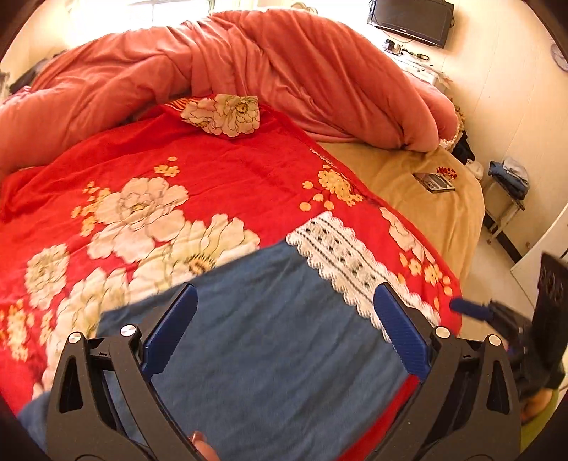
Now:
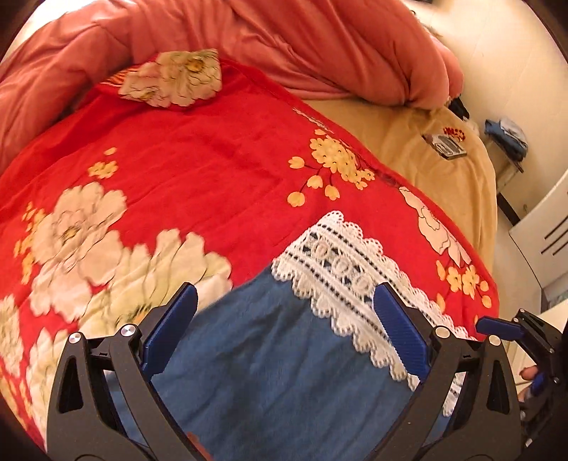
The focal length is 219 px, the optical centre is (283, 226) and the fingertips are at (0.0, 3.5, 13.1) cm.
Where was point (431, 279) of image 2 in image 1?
[393, 263]
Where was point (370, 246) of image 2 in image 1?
[347, 232]
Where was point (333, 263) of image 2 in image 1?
[323, 238]
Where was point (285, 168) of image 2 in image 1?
[300, 187]
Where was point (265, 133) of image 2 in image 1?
[289, 164]
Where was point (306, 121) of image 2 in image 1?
[318, 158]
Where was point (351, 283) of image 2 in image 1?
[333, 249]
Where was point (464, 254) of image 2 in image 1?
[429, 255]
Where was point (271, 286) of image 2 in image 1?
[284, 248]
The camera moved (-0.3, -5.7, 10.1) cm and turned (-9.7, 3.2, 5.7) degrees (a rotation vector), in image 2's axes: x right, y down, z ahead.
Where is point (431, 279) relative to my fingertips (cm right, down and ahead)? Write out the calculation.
In image 1: (393, 263)
Lens distortion: too large to triangulate
Depth ≈ 15.8 cm
Right of the camera ≈ 13.1 cm
Down from the camera ≈ 4.7 cm
Offset = (right, down, depth) − fingertips = (13.1, 4.7, 15.8) − (0.0, 3.5, 13.1) = (13.1, 1.2, 2.7) cm
Between the fingers? no
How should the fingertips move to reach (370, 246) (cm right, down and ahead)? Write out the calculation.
In image 1: (347, 232)
Lens distortion: small
Without the rotation = (347, 232) rotated by (9.7, -3.2, -5.7) degrees = (333, 189)
Shift in y = 189 − 246 = -57 px
Pixels from centre = 189 − 226 = -37 px
Depth = (focal length × move down − pixels from centre × move ahead) ÷ shift = (219 × (-5.7) − (-37) × 10.1) ÷ (-57) = (-1248.3 − (-373.7)) ÷ (-57) = -874.6 ÷ (-57) = 15.3 cm
Right of the camera ≈ 6.5 cm
Down from the camera ≈ 1.5 cm
Offset = (right, down, depth) − fingertips = (6.5, 1.5, 15.3) − (0.0, 3.5, 13.1) = (6.5, -2.0, 2.2) cm
Between the fingers? no
